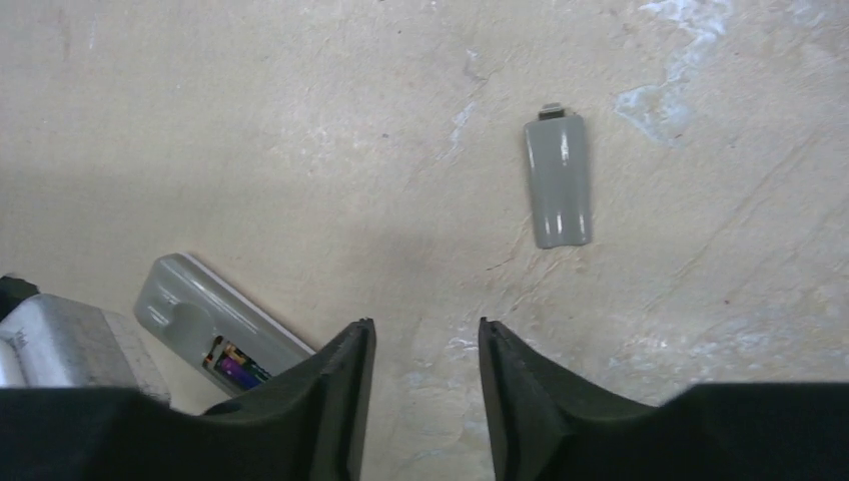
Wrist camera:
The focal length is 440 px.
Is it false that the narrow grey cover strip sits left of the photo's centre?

yes

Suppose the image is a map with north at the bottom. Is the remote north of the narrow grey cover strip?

yes

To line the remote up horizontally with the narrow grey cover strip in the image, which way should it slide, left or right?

right

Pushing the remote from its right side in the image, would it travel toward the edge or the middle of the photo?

the edge

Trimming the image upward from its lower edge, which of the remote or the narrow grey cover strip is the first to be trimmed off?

the remote

